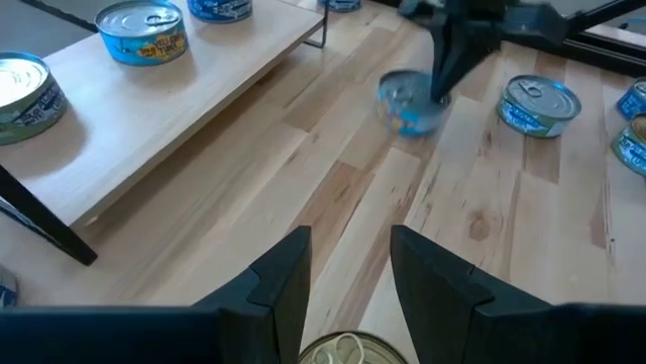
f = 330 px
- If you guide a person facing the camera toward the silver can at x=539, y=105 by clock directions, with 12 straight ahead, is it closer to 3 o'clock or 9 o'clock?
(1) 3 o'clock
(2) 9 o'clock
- 2
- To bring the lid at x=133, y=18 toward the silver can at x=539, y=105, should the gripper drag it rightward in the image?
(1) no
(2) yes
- 2
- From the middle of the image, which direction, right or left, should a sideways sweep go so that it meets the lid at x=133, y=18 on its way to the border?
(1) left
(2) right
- 1
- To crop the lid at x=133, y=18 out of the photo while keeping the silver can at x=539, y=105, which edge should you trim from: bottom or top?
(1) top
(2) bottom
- 1
